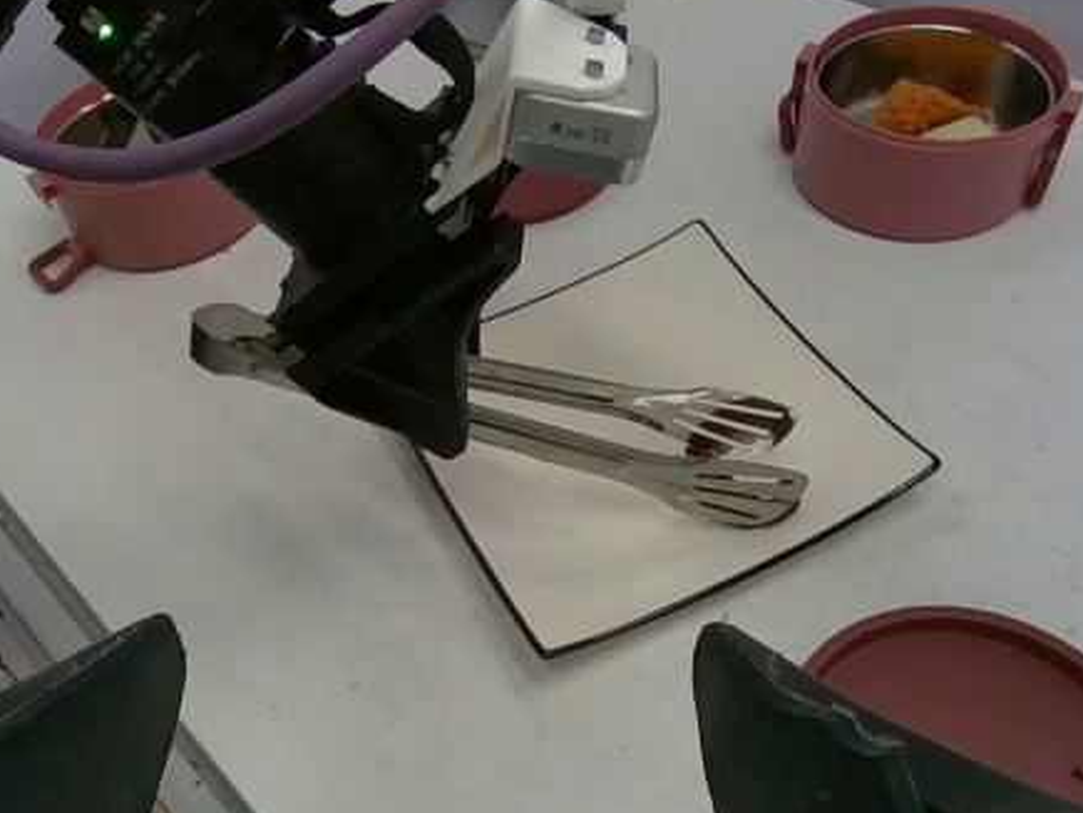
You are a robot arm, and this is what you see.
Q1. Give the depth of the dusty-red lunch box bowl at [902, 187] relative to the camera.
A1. The dusty-red lunch box bowl at [902, 187] appears at a camera distance of 0.552 m.

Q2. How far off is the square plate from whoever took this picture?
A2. The distance between the camera and the square plate comes out to 0.468 m.

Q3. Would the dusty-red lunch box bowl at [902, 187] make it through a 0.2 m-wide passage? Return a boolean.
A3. true

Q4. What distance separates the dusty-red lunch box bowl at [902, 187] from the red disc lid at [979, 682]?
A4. The actual distance between the dusty-red lunch box bowl at [902, 187] and the red disc lid at [979, 682] is close to 0.298 m.

